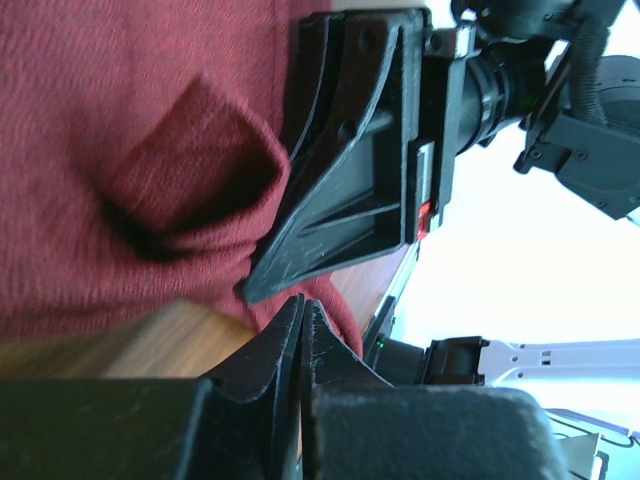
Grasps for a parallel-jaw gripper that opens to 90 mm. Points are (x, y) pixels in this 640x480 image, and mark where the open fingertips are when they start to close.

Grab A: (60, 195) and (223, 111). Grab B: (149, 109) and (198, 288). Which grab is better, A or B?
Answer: A

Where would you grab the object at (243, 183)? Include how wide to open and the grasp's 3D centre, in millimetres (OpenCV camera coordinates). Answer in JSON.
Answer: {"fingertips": [[128, 25], [183, 326]], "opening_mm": 80, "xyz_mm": [-43, -11, 100]}

